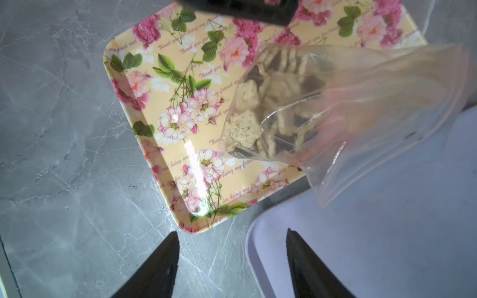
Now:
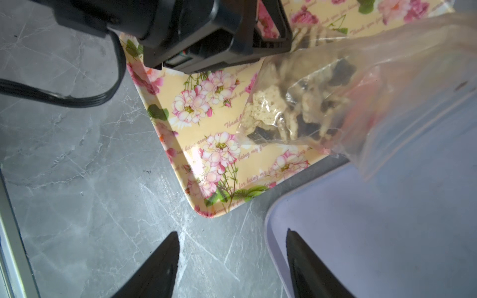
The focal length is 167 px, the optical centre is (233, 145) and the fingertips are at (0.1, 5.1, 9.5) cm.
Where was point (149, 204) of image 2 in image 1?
[135, 219]
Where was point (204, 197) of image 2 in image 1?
[189, 212]
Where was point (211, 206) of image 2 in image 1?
[196, 222]
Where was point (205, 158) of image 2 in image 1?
[190, 174]
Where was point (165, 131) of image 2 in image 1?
[150, 148]
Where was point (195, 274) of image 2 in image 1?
[180, 286]
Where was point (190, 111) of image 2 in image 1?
[175, 127]
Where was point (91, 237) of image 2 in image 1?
[77, 251]
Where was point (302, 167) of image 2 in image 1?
[281, 185]
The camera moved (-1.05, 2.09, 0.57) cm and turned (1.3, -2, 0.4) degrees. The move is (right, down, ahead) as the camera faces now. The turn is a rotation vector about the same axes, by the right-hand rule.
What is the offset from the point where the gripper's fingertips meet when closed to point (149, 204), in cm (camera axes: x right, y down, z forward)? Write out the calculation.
Match in image 1: (135, 219)
Lens distortion: small, but non-square pixels can throw off triangulation
Depth: about 17.9 cm
Right of the camera: about -8.9 cm
Down from the camera: about 5.9 cm
From the fingertips = (right, down, depth) - fingertips = (-8.9, 5.9, 17.9) - (0.1, 5.1, 9.5) = (-9.0, 0.8, 8.4) cm
If I closed now, would that point be between the fingertips? no
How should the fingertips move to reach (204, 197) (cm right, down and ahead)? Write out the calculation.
Match in image 1: (189, 212)
Lens distortion: small
With the camera's turn undone = (189, 212) rotated by (-1.3, 2, -0.4) degrees = (195, 216)
Parallax in y = 216 - 197 = 19 px
Pixels from centre = 216 - 145 = 71 px
Depth = (focal length * move down - pixels from centre * move ahead) / parallax = (167 * 2.09 - 71 * 0.57) / 19 = (349.03 - 40.47) / 19 = 308.56 / 19 = 16.2 cm
Right of the camera: about -2.8 cm
Down from the camera: about 4.7 cm
From the fingertips = (right, down, depth) - fingertips = (-2.8, 4.7, 16.2) - (0.1, 5.1, 9.5) = (-2.9, -0.4, 6.7) cm
If I closed now, would that point be between the fingertips? no
